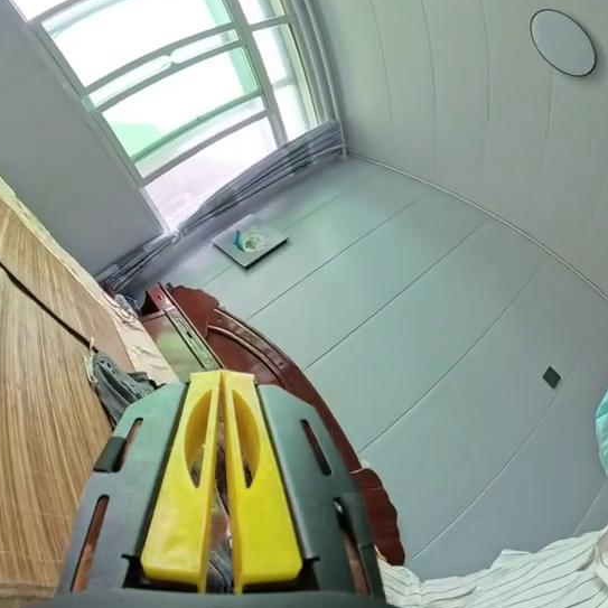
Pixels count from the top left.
In camera coordinates, the surface at 409,150 has a depth of 340 centimeters.
The surface at 409,356 lies at roughly 224 centimeters from the camera.
The Euclidean distance from the surface at 452,524 to the surface at 409,356 measures 116 centimeters.
The surface at 280,370 is at a depth of 203 centimeters.
Between the surface at 45,139 and the surface at 478,252, the lens is nearest to the surface at 45,139.
From where the picture was taken, the surface at 235,184 is about 319 centimeters away.
The surface at 452,524 sits 155 centimeters from the camera.
